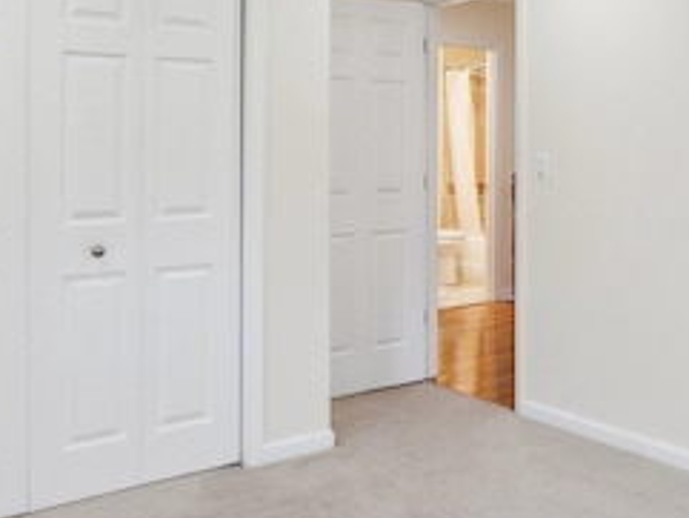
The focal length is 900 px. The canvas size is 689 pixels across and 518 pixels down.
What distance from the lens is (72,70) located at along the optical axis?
11.1ft

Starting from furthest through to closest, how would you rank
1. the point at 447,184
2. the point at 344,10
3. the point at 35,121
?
1. the point at 447,184
2. the point at 344,10
3. the point at 35,121

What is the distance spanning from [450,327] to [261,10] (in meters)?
3.44

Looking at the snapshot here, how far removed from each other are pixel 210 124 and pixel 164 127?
0.18 m

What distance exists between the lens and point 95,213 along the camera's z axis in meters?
3.50

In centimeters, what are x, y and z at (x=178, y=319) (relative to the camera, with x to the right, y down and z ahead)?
(-61, 22, 371)

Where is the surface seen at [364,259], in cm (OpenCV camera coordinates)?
(13, -1, 483)

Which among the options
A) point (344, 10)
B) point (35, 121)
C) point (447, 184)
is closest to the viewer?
point (35, 121)

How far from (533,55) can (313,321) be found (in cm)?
159

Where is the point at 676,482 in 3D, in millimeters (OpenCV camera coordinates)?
(1283, 862, 3396)

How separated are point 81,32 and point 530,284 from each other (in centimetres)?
223

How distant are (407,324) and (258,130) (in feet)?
5.68

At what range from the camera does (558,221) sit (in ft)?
13.4

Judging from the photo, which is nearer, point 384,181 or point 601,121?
point 601,121

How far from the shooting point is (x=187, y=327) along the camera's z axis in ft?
12.2

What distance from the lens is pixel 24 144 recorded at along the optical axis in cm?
333

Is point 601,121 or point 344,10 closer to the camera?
point 601,121

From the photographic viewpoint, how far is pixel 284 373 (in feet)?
12.8

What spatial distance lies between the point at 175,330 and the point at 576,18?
7.08 ft

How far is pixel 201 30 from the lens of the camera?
3605mm

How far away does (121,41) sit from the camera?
11.4 ft

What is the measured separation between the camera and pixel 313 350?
3.95 metres
